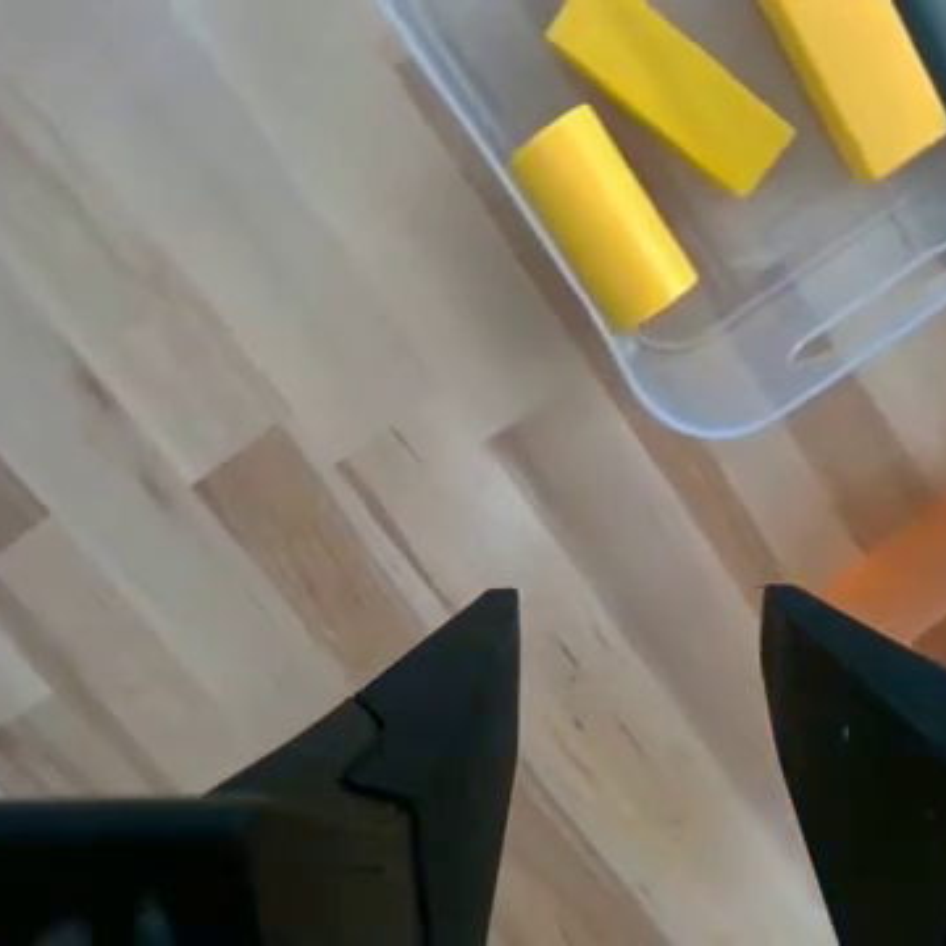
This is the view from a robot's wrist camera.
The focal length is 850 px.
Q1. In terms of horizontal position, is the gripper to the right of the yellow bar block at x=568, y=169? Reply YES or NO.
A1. YES

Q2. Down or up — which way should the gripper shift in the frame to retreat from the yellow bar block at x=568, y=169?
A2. down

